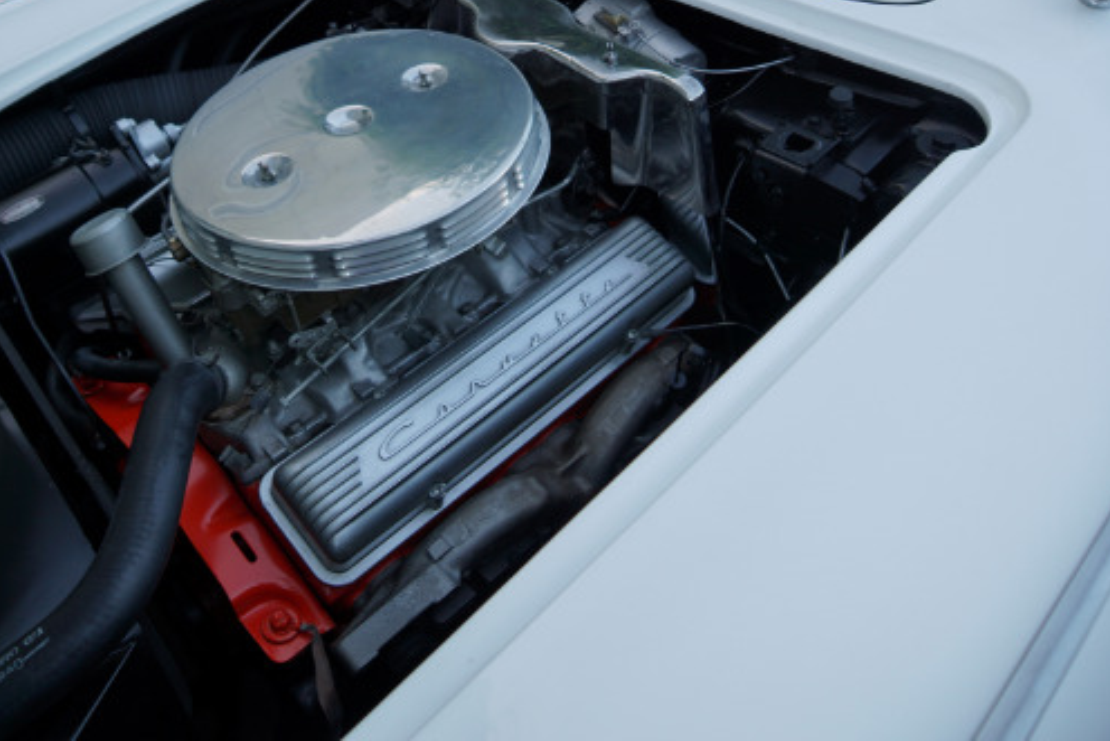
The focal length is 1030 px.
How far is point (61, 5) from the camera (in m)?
1.455
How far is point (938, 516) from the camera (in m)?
0.813
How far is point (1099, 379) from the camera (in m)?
0.879
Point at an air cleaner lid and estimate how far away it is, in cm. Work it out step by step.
Pixel: (356, 160)
Edges: (173, 209), (540, 115)
Size in the image = √((540 − 173)² + (209 − 115)²) = 379 px
True size ≈ 40.0 cm
Distance = focal length × true size / size in the image = 1030 × 40.0 / 379 = 108.7 cm
